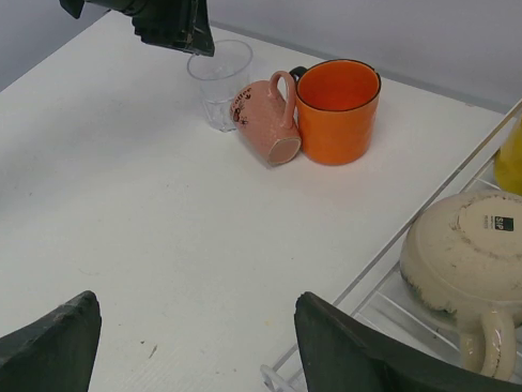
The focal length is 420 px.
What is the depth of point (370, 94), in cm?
44.9
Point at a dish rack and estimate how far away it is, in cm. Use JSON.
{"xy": [377, 299], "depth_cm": 39.7}
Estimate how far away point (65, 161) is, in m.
0.616
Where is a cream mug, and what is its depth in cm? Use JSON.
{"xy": [472, 251], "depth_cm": 26.4}
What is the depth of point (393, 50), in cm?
55.2
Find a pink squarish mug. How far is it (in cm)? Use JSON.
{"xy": [260, 111], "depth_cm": 48.6}
